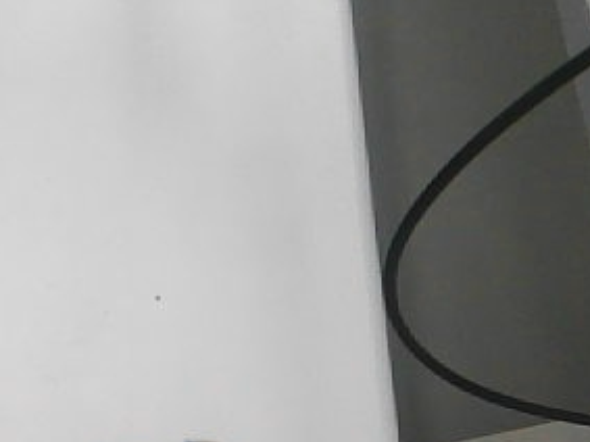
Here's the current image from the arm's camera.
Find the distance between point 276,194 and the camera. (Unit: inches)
Roughly 15.3 inches.
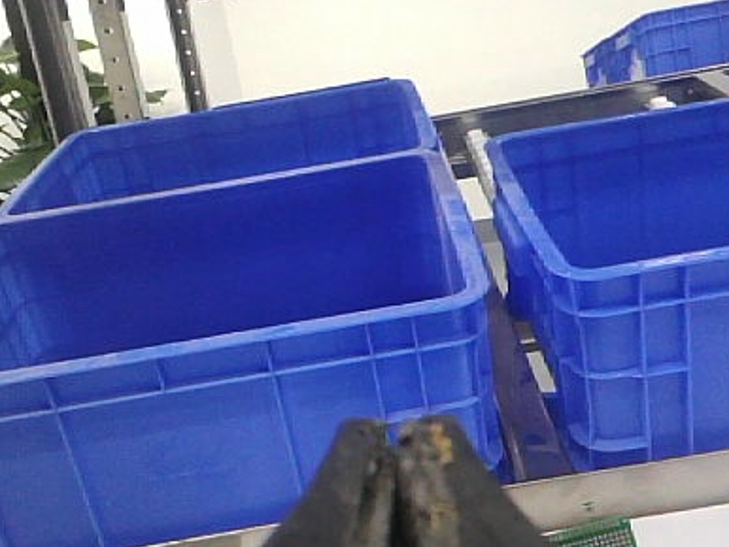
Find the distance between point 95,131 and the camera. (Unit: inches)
Roughly 46.6 inches.
